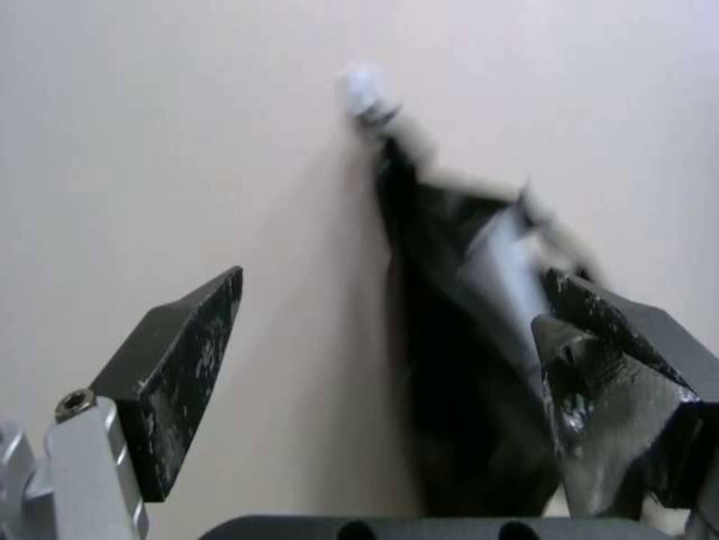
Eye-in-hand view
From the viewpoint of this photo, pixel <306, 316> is 41.8 cm away.
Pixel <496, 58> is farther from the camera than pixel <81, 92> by 15.8 cm.
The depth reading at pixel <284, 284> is 41.0 cm.
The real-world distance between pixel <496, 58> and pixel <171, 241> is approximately 44.6 cm.
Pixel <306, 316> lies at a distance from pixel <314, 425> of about 9.3 cm.
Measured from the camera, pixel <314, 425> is 41.8 cm away.
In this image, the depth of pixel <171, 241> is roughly 37.1 cm.
